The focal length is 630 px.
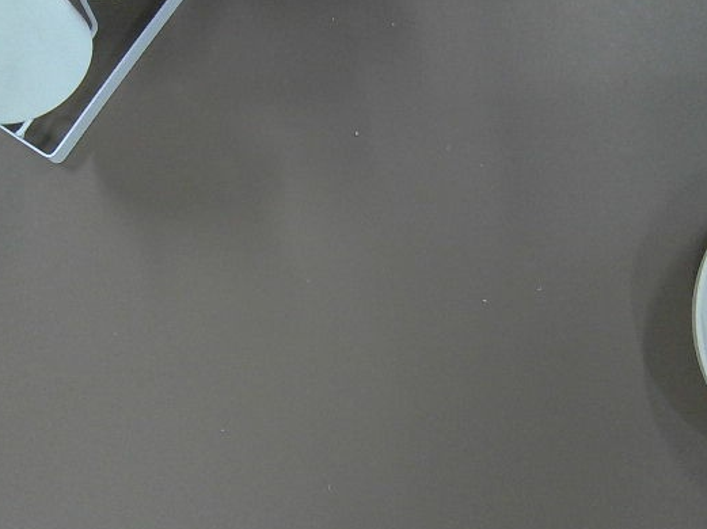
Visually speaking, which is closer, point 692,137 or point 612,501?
point 612,501

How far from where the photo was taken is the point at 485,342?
15.65 inches

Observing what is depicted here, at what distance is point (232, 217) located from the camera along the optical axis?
15.45 inches

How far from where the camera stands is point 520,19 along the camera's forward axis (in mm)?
424

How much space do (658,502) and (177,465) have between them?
0.298 metres

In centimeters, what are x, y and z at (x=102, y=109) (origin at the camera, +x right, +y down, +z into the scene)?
(-15.7, -9.8, 39.3)

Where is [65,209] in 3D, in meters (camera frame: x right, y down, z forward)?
(-0.177, -0.034, 0.384)

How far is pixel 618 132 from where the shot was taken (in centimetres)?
42.1

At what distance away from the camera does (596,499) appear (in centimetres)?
39.2

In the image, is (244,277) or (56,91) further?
(244,277)

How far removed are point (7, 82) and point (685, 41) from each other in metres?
0.412

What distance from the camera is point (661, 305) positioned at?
16.16 inches

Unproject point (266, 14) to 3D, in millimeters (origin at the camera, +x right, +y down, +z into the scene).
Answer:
(-56, -161, 409)

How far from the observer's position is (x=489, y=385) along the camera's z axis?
1.295 ft

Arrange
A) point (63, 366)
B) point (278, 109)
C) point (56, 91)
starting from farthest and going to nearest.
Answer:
1. point (278, 109)
2. point (63, 366)
3. point (56, 91)

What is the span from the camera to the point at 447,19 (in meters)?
0.420

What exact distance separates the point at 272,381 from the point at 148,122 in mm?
180

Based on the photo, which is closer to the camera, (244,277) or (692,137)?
(244,277)

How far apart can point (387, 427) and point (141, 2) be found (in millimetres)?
309

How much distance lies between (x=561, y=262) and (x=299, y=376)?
0.181m

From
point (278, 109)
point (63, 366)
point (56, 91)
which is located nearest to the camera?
point (56, 91)

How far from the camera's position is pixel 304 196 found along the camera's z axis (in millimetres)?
398

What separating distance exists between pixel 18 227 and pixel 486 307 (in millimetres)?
294
